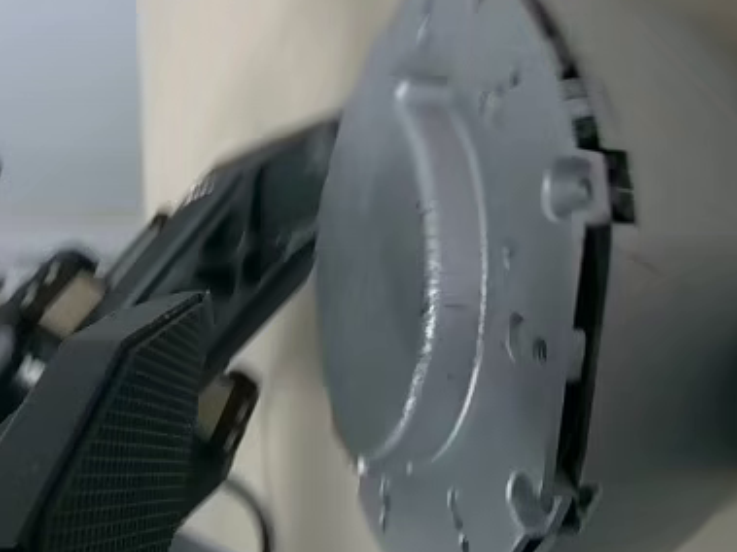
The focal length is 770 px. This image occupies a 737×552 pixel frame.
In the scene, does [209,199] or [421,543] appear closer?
[421,543]

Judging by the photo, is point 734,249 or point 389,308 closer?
point 734,249

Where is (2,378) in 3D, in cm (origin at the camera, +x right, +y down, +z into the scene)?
(-7.0, 2.0, 14.8)

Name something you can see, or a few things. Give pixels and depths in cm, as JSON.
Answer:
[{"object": "motor housing", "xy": [658, 251], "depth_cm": 7.5}]

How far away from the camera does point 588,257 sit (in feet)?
0.24

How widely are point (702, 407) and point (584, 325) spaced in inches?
0.76

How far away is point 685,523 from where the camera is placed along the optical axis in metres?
0.09

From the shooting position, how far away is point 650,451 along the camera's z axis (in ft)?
0.27

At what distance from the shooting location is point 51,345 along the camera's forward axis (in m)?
0.15

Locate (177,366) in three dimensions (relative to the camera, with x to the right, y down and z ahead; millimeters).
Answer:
(-22, 10, 88)

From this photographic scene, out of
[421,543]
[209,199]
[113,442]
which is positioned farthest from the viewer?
[209,199]

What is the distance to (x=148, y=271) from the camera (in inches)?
5.92

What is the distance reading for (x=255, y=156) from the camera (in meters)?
0.15

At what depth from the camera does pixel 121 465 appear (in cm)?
7.2

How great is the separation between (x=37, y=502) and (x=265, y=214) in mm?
97

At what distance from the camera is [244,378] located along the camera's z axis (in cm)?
17.0

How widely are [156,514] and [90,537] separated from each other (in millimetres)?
16
